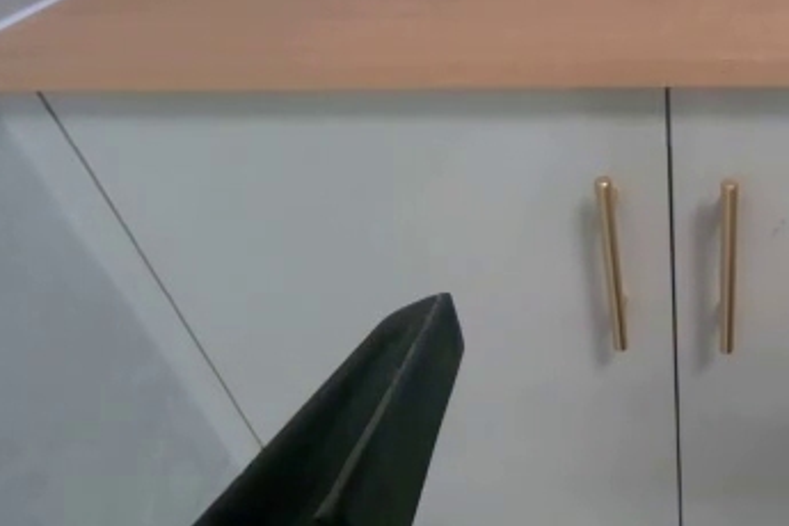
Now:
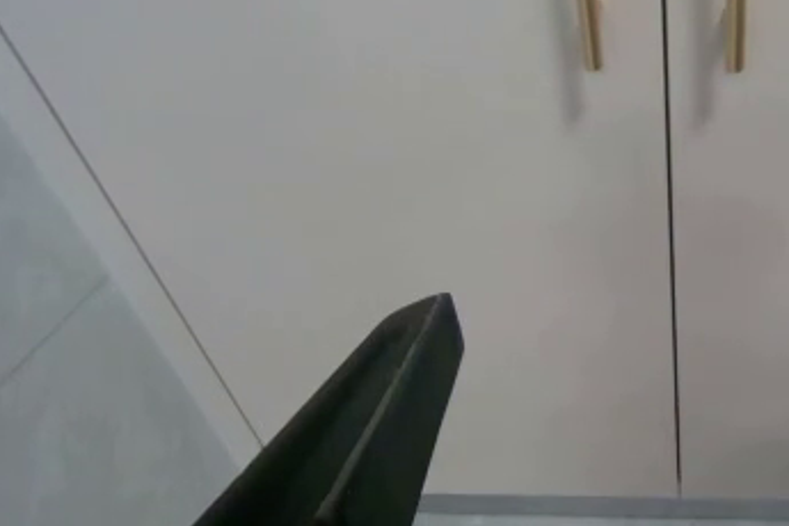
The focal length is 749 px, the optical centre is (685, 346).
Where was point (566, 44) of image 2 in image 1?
[597, 318]
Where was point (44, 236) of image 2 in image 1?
[179, 436]
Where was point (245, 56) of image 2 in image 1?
[348, 318]
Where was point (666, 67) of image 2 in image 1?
[675, 330]
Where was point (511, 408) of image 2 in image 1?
out of view
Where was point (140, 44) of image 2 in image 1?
[267, 310]
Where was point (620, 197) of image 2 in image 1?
[638, 411]
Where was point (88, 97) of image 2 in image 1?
[221, 341]
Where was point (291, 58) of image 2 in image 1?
hidden
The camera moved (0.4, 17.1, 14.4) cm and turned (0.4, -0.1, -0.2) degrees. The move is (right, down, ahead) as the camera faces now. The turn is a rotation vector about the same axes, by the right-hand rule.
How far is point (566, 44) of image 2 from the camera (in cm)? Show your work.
Match in image 1: (597, 318)
Lens distortion: small
Without the rotation = (597, 318) rotated by (-0.4, 0.1, 0.2) degrees = (598, 323)
Shift in y = 323 - 44 = 279 px
Pixels from centre = 323 - 346 = -23 px
Depth = (focal length * move down - pixels from centre * move ahead) / shift = (749 * 17.1 - (-23) * 14.4) / 279 = (12807.9 - (-331.2)) / 279 = 13139.1 / 279 = 47.1 cm
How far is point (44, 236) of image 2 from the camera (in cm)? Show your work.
Match in image 1: (179, 436)
Lens distortion: too large to triangulate
Depth by eye ≈ 55.5 cm
